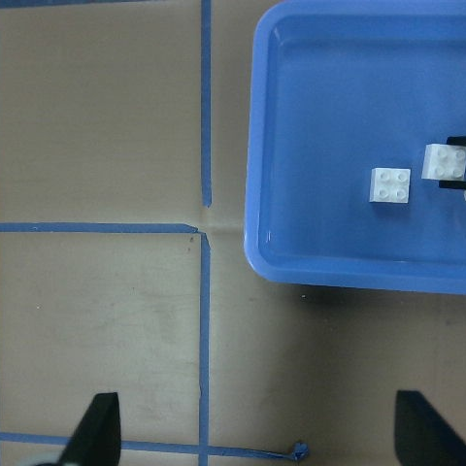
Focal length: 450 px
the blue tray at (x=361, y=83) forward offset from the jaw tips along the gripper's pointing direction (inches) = 12.1
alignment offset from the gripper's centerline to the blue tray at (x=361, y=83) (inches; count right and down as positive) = +4.7, -6.9
